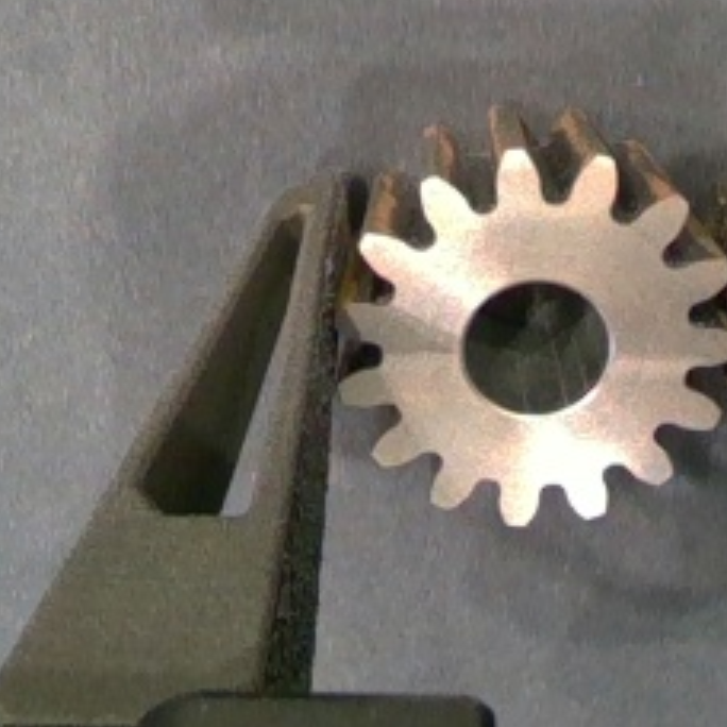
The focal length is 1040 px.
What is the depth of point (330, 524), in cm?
14.0
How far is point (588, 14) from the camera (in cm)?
11.7
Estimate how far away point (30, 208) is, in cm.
12.4
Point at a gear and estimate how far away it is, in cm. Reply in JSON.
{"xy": [540, 339], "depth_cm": 12.2}
